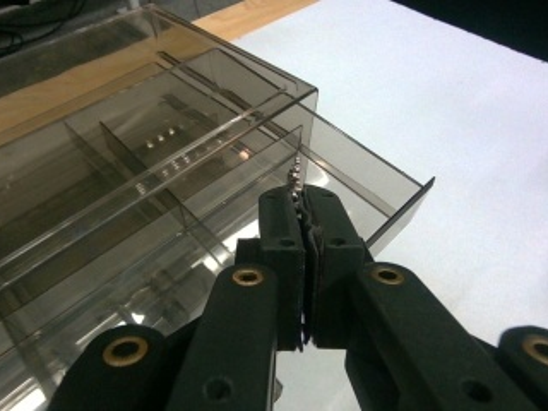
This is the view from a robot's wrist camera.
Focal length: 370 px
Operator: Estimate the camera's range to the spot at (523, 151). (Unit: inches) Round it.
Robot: about 12 inches
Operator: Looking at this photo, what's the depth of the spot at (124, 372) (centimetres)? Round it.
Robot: about 5 centimetres
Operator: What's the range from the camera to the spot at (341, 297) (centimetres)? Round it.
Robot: about 8 centimetres
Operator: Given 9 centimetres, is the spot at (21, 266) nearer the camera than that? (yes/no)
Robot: no
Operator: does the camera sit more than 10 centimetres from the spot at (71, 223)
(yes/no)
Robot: yes
